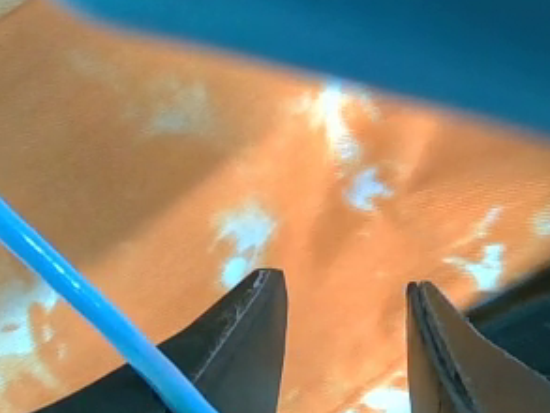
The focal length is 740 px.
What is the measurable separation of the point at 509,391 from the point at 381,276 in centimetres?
14.2

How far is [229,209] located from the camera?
0.736 feet

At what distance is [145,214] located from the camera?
0.713ft

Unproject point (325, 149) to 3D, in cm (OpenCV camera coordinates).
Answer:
(1.6, -1.8, 22.8)

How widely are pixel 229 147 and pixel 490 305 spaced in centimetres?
8.9

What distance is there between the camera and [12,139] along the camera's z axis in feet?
0.691

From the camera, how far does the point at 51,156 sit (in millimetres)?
212

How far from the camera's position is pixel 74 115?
0.212m

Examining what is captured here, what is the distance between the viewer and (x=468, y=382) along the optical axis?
0.094 m

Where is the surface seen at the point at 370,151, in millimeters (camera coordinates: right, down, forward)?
(30, -17, 228)

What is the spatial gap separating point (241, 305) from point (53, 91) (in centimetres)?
11.5

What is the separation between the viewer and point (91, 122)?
0.697ft

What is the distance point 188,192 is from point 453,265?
0.081 metres

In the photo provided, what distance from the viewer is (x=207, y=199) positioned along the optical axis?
22.2 centimetres

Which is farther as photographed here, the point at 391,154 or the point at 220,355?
the point at 391,154

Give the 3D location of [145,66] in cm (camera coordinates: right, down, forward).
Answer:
(-3.6, -3.9, 21.3)

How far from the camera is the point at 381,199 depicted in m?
0.229

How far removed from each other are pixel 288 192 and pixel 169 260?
4.1 centimetres

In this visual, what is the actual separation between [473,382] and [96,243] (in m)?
0.144
